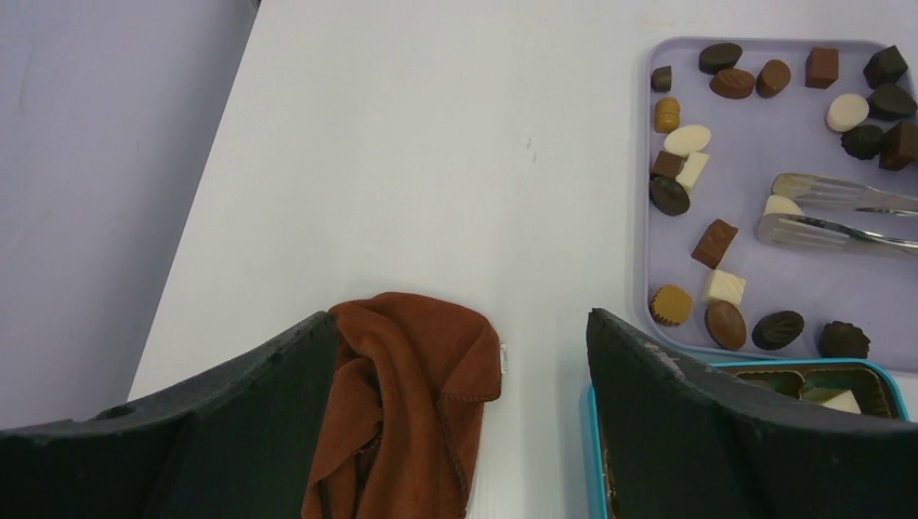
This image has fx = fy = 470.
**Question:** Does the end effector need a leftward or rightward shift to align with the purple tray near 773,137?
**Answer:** right

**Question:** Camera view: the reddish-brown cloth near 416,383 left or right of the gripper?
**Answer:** left

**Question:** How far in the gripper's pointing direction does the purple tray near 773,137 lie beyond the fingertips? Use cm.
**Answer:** 25.9 cm

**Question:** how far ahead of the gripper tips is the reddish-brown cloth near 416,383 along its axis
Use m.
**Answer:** 0.066 m

